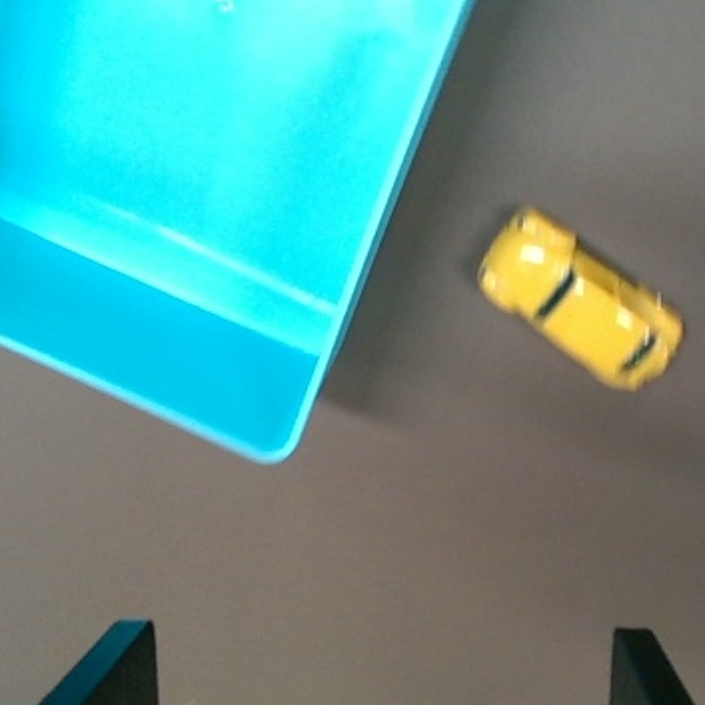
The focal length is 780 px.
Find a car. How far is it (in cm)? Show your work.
Position in the image: (602, 318)
Opposite edges: (494, 239), (668, 364)
Apparent size = √((668 - 494)² + (364 - 239)²) = 214 px
True size ≈ 10.6 cm
Distance = focal length · true size / apparent size = 780 · 10.6 / 214 = 38.6 cm
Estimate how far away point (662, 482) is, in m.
0.428
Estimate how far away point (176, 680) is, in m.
0.536
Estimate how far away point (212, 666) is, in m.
0.526
